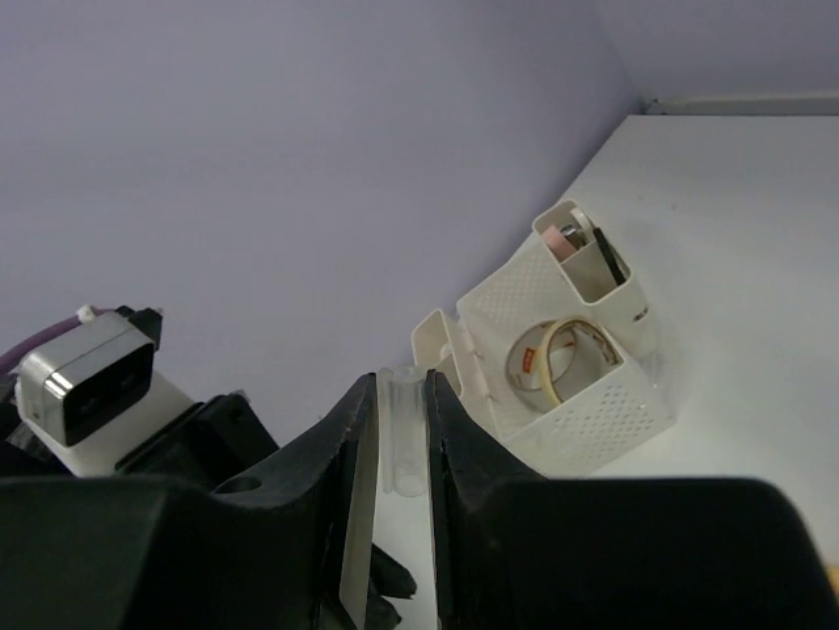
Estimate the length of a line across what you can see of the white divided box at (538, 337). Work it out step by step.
Real span ≈ 22.6 cm
Edge pixels: (491, 274), (626, 452)
Span in the image = √((626 − 491)² + (452 − 274)²) = 223 px
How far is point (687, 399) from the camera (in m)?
0.440
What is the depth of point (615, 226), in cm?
62.3
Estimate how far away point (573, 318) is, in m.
0.496
